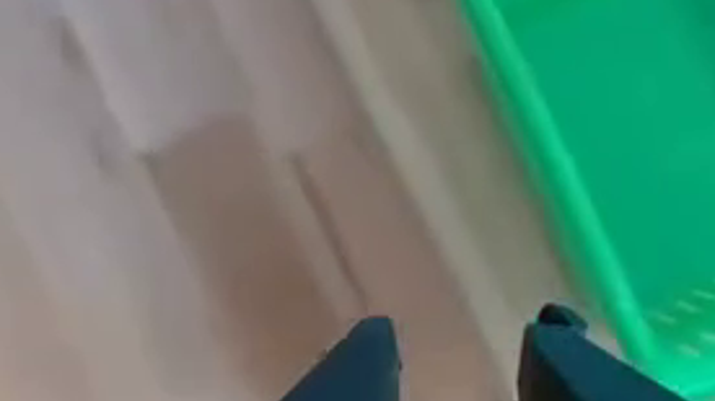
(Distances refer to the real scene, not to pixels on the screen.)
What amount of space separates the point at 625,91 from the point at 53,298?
0.192 meters

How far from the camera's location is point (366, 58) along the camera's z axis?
248 mm

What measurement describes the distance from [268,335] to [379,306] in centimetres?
3.9

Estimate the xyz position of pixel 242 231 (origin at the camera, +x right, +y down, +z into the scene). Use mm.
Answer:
(-38, 10, 284)

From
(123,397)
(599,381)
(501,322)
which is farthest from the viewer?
(123,397)

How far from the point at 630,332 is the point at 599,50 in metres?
0.101

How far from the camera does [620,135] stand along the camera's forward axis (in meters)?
0.251

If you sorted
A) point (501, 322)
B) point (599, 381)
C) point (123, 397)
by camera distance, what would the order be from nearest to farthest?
point (599, 381), point (501, 322), point (123, 397)

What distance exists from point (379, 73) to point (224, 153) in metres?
0.067

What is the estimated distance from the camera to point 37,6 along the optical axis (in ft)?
0.928

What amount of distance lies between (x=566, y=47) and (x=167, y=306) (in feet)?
0.497

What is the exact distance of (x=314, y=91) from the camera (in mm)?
291

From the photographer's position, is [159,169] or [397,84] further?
[159,169]

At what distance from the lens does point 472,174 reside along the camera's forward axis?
0.816ft

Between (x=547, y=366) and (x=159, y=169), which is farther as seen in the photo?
(x=159, y=169)

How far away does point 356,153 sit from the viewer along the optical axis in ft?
0.953

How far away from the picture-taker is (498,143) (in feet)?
0.821

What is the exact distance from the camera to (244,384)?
0.280 m

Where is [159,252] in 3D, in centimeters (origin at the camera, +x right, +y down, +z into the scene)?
(-6.5, 1.7, 28.1)

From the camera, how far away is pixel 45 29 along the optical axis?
283mm

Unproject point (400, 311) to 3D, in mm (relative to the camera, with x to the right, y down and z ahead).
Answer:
(15, 38, 288)

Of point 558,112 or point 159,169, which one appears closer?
point 558,112

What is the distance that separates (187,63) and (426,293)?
0.370 ft
